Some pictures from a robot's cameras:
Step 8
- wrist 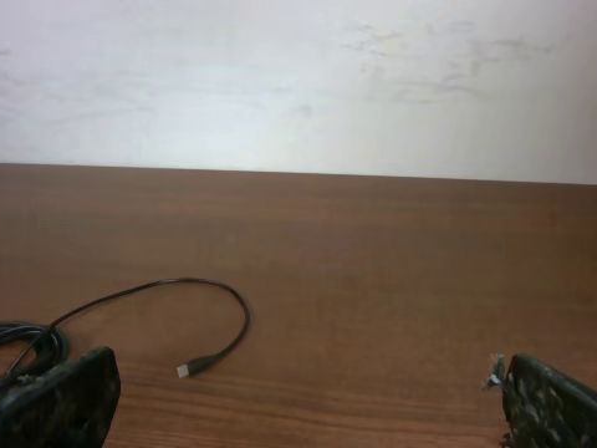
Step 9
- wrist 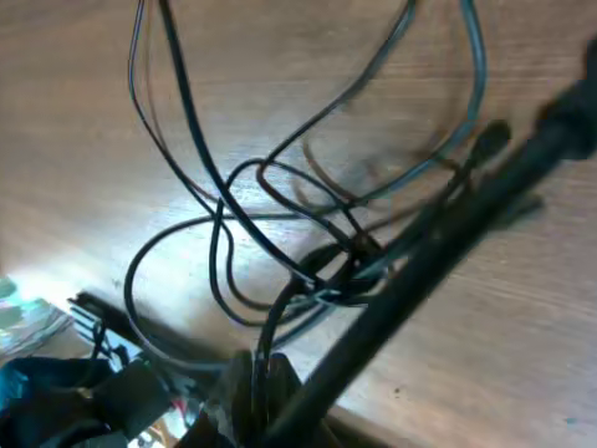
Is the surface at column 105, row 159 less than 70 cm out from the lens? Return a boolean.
True

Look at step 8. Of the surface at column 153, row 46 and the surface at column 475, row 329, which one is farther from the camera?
The surface at column 153, row 46

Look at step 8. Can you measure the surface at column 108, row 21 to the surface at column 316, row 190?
36.8 cm

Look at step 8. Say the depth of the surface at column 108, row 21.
56.1 cm

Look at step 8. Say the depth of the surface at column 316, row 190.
57.8 cm

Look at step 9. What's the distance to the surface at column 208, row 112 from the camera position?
27.8 cm

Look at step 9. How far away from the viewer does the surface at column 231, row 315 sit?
34.3 cm

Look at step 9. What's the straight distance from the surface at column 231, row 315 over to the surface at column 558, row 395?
22.9 cm

